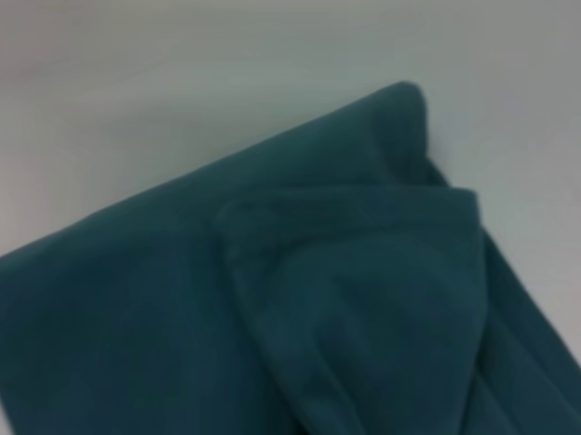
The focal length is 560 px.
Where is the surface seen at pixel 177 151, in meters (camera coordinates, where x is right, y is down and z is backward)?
(-0.056, -0.033, -0.281)

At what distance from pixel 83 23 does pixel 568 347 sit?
0.307 meters

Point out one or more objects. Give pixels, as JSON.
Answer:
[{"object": "shirt", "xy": [179, 309]}]

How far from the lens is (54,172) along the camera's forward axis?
26.0 centimetres

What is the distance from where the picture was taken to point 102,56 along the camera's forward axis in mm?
295

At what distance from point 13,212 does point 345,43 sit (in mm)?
213

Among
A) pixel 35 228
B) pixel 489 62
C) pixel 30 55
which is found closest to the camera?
pixel 35 228

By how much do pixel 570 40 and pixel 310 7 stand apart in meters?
0.205

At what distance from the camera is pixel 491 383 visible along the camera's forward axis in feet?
0.908

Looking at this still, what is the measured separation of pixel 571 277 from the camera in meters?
0.321

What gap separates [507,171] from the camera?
1.126 ft

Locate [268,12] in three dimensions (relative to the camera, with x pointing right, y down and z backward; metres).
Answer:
(-0.013, -0.124, -0.343)

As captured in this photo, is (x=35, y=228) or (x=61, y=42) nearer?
(x=35, y=228)

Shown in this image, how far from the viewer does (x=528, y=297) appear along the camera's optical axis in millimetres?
303

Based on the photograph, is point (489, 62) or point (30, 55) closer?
point (30, 55)

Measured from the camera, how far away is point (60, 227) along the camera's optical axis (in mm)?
250

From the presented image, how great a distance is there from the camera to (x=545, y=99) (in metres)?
0.383

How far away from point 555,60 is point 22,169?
354 millimetres
